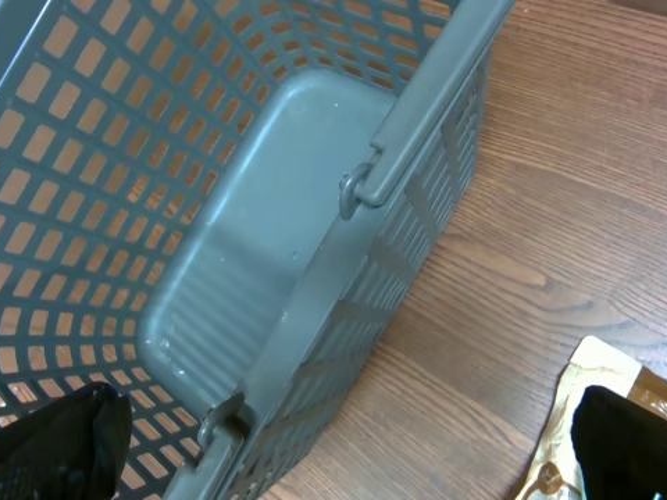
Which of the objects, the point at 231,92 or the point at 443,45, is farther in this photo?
the point at 231,92

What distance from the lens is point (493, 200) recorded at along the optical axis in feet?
1.33

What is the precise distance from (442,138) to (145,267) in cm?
34.5

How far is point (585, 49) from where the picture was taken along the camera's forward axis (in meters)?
0.41

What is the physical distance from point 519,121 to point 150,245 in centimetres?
37.1

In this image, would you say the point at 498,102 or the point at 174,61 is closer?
the point at 174,61

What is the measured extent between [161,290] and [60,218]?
14.2cm

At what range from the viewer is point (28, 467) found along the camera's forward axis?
0.07 m

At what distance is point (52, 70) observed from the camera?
1.021 ft

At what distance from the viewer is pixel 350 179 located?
152 millimetres

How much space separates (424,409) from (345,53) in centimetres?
32.6

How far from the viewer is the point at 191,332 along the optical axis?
0.47m

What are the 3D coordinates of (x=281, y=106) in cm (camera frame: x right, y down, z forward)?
(-5.5, -15.3, 48.2)

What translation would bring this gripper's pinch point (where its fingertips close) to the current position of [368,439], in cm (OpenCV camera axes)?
(3.2, 13.7, 30.9)

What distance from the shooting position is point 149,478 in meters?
0.30

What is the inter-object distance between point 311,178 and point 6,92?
0.830 ft

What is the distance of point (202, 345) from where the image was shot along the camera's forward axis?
1.517 feet

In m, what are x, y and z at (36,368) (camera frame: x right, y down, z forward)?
(-0.251, 0.100, 0.380)

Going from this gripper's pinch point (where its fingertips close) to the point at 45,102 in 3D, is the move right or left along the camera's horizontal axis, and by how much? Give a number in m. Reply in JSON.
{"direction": "left", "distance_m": 0.203}

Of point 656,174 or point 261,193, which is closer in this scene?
point 656,174

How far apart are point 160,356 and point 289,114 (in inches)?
11.37

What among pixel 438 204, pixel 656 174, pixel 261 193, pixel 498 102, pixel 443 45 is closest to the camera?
pixel 443 45

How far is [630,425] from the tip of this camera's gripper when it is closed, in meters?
0.05

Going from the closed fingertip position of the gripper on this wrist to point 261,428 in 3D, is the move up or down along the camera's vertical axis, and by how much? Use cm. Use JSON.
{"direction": "down", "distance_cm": 2.8}

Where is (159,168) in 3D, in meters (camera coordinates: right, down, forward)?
(-0.159, -0.074, 0.413)

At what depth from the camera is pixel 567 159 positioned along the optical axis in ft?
1.28

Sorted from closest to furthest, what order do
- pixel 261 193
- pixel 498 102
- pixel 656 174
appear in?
pixel 656 174
pixel 498 102
pixel 261 193
